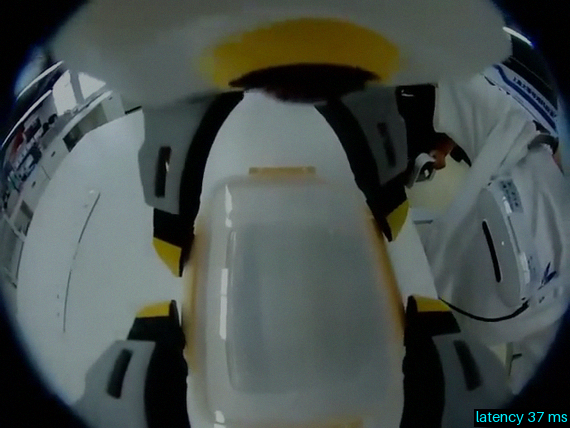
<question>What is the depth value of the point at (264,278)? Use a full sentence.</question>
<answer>The depth of the point at (264,278) is 18.3 cm.</answer>
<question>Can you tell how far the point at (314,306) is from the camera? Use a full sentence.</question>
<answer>The point at (314,306) sits 16.8 cm from the camera.</answer>
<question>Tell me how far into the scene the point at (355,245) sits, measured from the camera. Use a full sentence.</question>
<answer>Looking through the camera, the point at (355,245) is about 21.2 cm away.</answer>
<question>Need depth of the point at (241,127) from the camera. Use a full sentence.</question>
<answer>The point at (241,127) is at a depth of 35.3 cm.</answer>
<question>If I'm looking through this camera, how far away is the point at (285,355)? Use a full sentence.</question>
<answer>The camera is separated from the point at (285,355) by 13.7 cm.</answer>
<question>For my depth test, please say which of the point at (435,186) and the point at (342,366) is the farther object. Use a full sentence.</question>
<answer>For the point at (435,186) versus the point at (342,366), the deeper object is the point at (435,186).</answer>
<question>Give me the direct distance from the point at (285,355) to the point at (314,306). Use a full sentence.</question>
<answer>The 3D distance between the point at (285,355) and the point at (314,306) comes to 5.8 cm.</answer>
